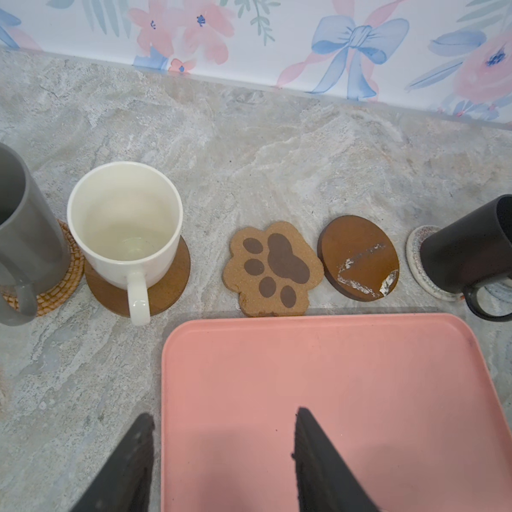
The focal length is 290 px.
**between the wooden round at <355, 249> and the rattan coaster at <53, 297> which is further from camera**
wooden round

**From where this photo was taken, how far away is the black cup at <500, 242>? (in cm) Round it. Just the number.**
30

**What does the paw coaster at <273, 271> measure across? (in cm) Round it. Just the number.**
12

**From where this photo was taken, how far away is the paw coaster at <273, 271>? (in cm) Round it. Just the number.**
33

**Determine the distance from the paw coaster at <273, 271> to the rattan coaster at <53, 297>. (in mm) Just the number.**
228

